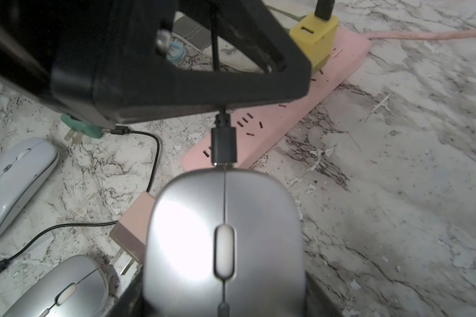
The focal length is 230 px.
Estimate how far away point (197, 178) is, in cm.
8.2
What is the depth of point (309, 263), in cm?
18.6
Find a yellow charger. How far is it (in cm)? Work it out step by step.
Pixel: (313, 32)
Opposite edges: (307, 16), (330, 53)
Apparent span = √((330 - 307)² + (53 - 16)²) = 44 px
Real span ≈ 3.9 cm
Distance from the camera = focal length · real span / apparent span = 230 · 3.9 / 44 = 20.4 cm
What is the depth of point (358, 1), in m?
0.310
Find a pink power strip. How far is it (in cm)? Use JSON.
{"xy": [262, 124], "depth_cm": 21.5}
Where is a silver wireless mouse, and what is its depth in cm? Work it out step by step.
Pixel: (223, 271)
Opposite edges: (145, 264), (303, 264)
Apparent span = 303 - 145 = 158 px
Real span ≈ 5.2 cm
Distance from the camera = focal length · real span / apparent span = 230 · 5.2 / 158 = 7.6 cm
